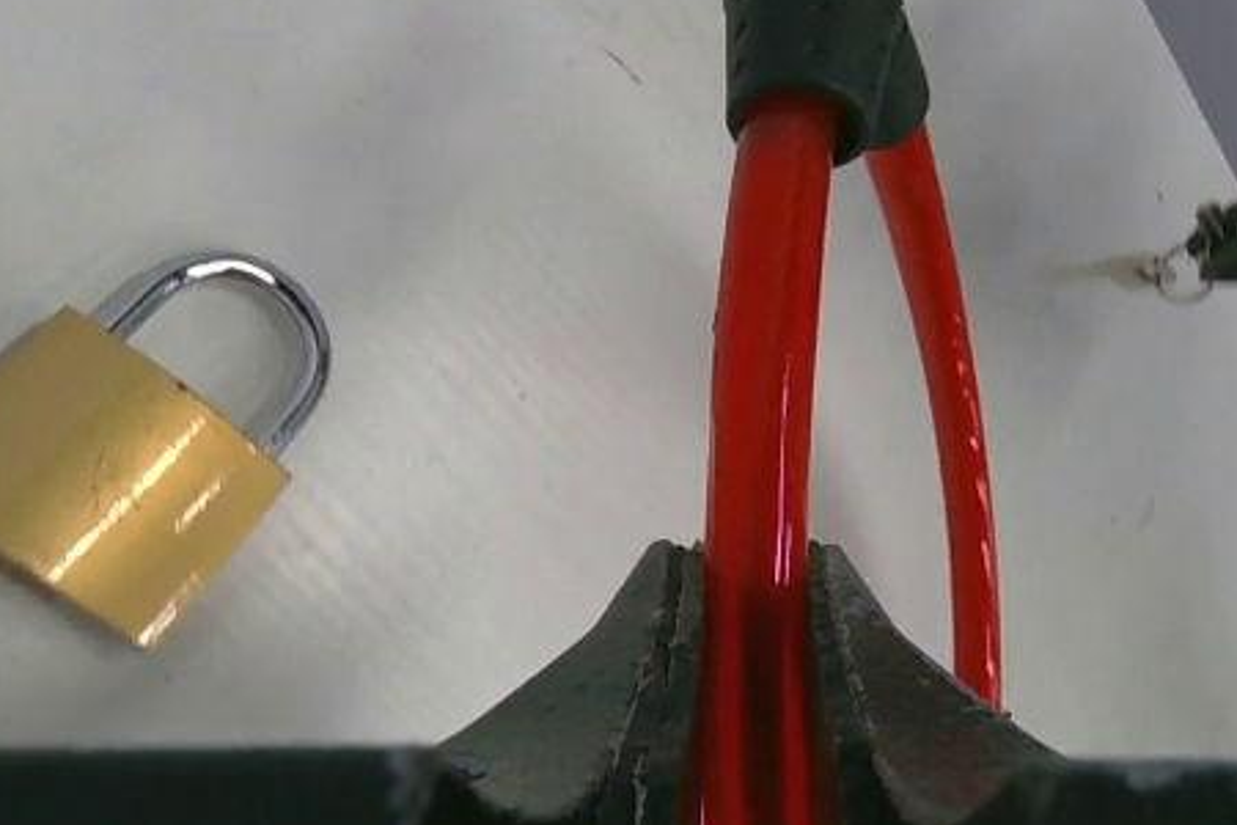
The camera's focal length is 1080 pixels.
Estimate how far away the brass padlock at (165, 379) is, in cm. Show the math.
Actual span ~ 7.0 cm
Endpoints: (12, 565), (263, 263)
Span in pixels = sqrt((263 - 12)**2 + (565 - 263)**2) = 393 px
Distance = focal length * actual span / span in pixels = 1080 * 7.0 / 393 = 19.2 cm
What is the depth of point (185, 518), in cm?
18.6
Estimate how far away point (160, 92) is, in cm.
20.5
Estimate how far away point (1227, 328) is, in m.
0.48
